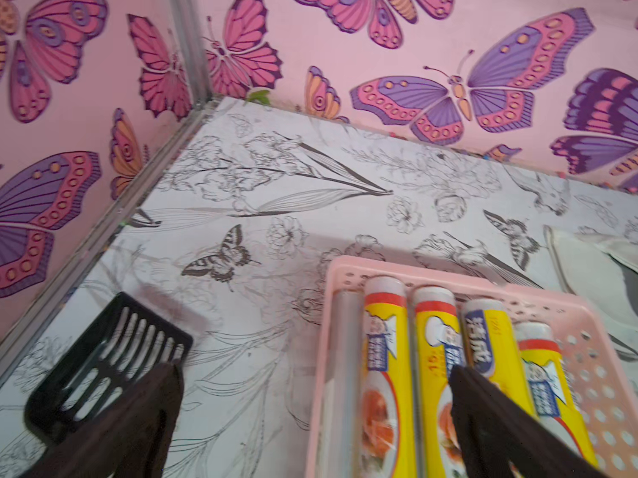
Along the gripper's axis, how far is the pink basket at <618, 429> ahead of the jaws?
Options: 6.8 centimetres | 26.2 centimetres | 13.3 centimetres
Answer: 6.8 centimetres
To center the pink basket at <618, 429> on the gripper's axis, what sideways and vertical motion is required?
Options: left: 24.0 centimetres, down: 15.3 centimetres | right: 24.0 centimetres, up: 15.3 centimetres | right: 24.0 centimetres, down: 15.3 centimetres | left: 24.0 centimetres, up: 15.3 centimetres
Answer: right: 24.0 centimetres, down: 15.3 centimetres
